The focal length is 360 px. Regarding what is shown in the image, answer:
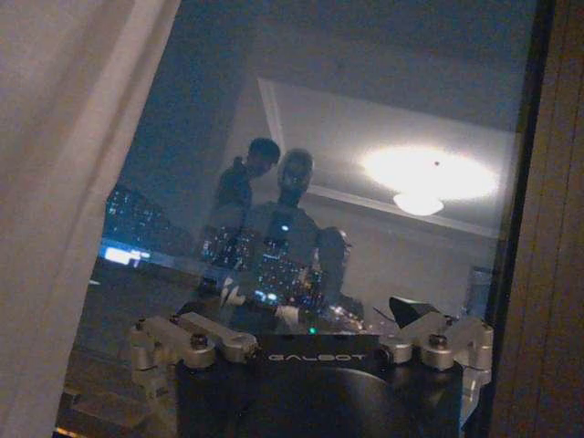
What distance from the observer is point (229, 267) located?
665 mm

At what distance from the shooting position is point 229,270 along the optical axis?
2.172 feet

